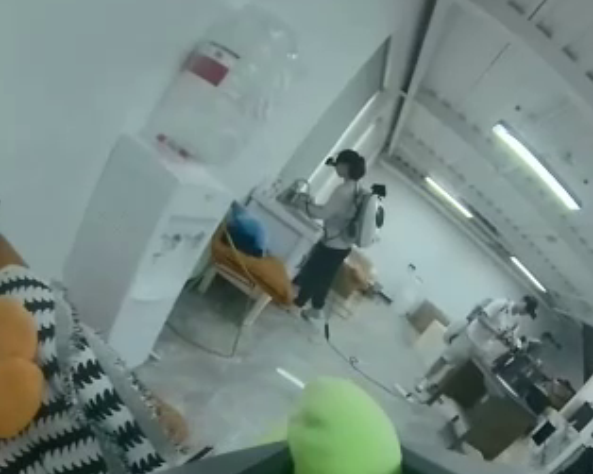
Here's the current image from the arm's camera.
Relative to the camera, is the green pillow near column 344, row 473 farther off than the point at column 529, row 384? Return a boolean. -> False
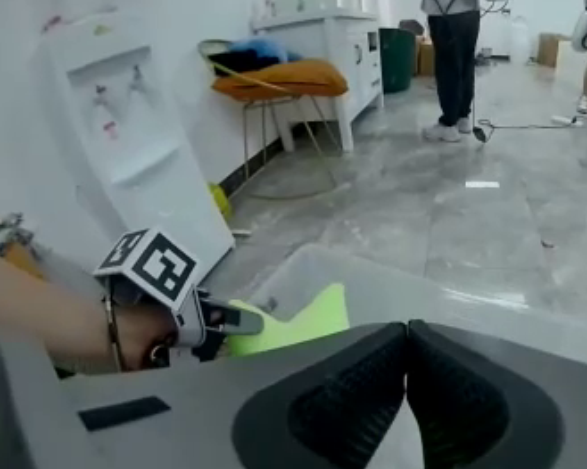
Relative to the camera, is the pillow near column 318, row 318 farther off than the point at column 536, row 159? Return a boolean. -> False
